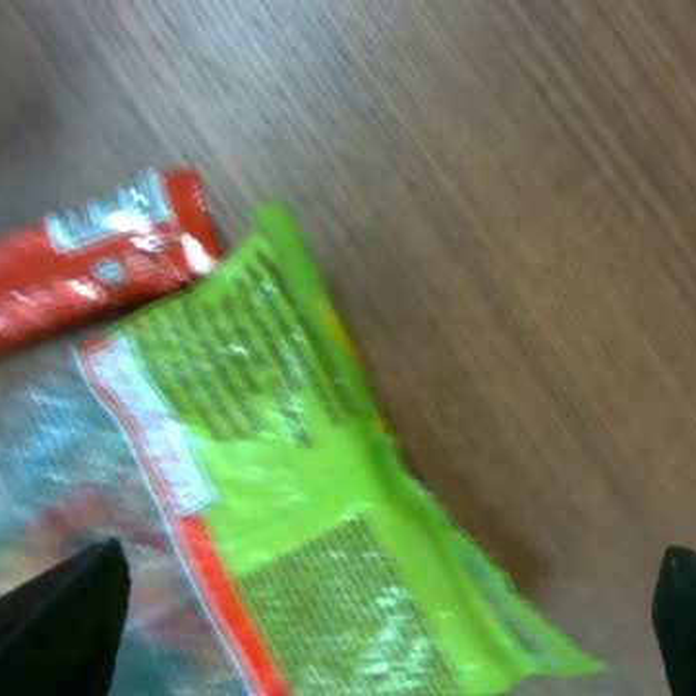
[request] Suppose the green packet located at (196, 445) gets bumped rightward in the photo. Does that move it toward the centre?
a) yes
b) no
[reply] a) yes
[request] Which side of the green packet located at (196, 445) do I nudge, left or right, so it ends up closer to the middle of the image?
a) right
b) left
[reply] b) left
